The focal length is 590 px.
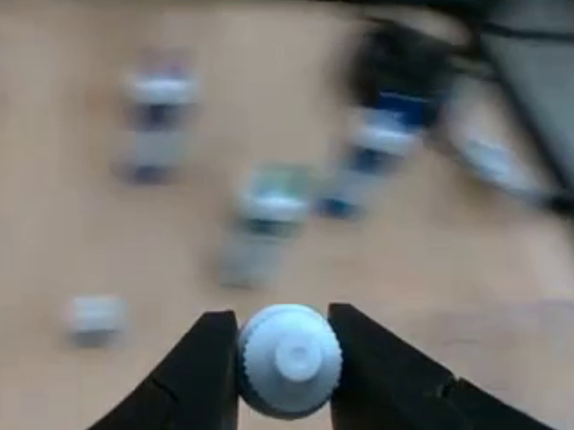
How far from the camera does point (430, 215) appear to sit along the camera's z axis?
0.503m

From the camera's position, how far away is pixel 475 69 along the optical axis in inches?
25.24

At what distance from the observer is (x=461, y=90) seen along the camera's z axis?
589 mm

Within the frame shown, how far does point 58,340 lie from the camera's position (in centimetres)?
34.5

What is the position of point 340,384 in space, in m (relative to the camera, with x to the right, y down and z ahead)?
(0.008, 0.026, 0.090)

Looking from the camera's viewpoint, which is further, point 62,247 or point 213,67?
point 213,67

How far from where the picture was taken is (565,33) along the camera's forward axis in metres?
2.529

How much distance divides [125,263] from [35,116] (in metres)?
0.148

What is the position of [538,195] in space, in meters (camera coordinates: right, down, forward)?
(0.214, -0.017, 0.527)

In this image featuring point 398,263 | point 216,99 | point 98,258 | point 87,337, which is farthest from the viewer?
point 216,99

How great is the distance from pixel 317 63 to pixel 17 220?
323 mm

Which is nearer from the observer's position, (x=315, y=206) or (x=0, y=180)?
(x=0, y=180)

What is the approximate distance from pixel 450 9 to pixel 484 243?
1.034 feet

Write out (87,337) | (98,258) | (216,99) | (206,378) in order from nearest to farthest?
1. (206,378)
2. (87,337)
3. (98,258)
4. (216,99)

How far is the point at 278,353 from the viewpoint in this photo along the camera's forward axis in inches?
3.41

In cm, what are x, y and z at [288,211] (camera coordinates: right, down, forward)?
(0.0, -0.2, 34.7)

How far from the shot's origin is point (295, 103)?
1.754 ft

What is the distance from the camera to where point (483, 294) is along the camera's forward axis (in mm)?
471

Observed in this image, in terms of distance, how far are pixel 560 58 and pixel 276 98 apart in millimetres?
2220

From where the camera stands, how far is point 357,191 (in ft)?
1.455

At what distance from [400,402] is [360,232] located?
0.398 m

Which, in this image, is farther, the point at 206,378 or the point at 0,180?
the point at 0,180

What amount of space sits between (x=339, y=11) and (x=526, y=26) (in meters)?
2.096
